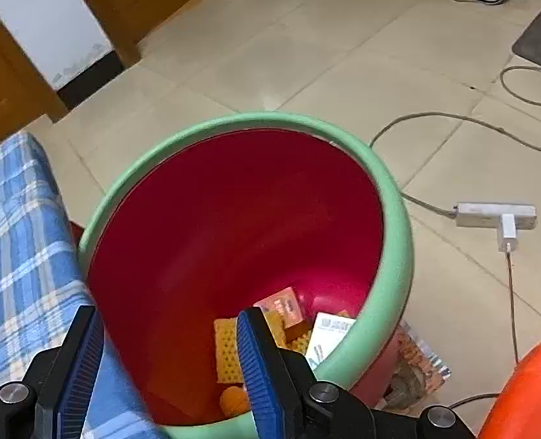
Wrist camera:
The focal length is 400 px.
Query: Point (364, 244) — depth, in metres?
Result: 0.354 m.
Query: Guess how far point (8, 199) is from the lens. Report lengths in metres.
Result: 0.320 m.
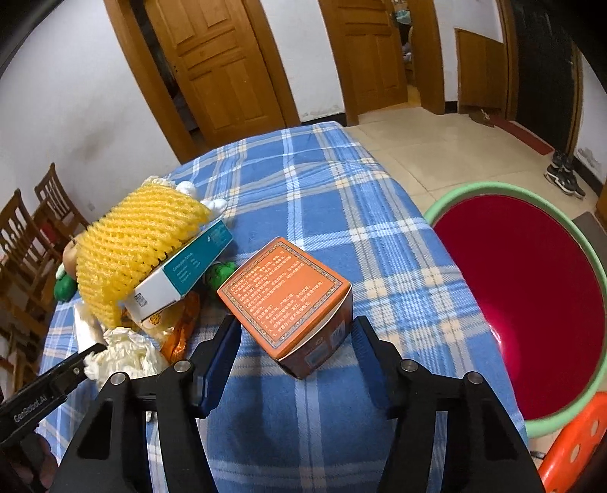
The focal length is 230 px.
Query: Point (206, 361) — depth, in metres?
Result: 0.077 m.
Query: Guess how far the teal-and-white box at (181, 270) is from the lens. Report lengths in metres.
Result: 0.113 m.
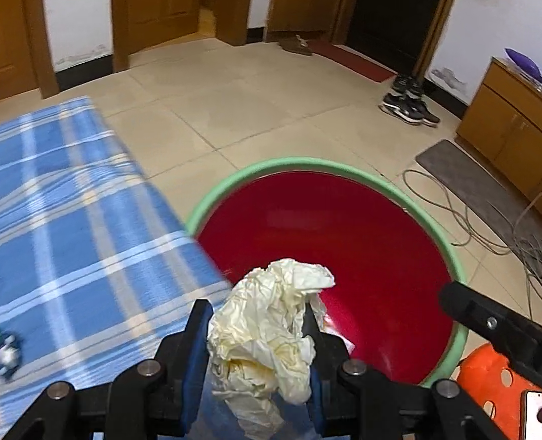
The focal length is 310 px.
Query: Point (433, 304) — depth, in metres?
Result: 0.254 m.
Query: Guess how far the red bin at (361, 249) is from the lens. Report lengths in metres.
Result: 0.356 m.
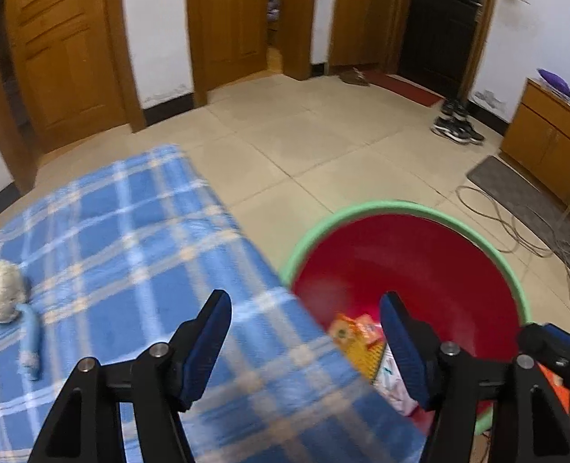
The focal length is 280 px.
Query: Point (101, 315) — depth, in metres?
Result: 0.178 m.
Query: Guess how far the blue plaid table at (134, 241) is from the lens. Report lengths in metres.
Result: 0.223 m.
